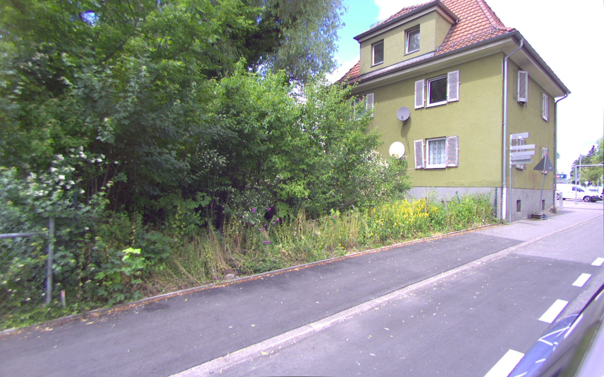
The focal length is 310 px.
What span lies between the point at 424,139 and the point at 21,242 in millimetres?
14450

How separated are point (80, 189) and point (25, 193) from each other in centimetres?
51

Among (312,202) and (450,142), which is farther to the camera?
(450,142)

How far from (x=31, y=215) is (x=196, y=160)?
9.30 feet

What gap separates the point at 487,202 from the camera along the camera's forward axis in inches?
457

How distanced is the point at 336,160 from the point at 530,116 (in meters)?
11.2

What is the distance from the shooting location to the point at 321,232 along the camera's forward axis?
22.1 ft

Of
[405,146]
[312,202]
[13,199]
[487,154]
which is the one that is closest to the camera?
[13,199]

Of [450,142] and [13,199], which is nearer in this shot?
[13,199]

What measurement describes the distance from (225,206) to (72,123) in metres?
3.76

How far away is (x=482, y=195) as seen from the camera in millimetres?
12122

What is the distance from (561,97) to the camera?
701 inches

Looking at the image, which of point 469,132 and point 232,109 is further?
point 469,132

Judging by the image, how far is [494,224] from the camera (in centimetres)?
1135

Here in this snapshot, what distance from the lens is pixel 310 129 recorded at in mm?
7295

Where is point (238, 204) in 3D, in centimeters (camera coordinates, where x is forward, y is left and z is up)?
(626, 119, -39)

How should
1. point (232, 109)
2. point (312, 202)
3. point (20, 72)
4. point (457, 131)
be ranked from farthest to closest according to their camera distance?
point (457, 131), point (312, 202), point (232, 109), point (20, 72)

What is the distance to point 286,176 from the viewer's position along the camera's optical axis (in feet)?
22.4

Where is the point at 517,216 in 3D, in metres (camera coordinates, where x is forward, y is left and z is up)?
(13.12, -9.22, -1.27)

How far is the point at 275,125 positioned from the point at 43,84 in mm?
3697

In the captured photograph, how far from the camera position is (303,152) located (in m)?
7.18

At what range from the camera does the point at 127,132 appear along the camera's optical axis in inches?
159

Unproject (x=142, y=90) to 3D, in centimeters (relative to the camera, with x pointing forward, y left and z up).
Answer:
(373, 185, 109)
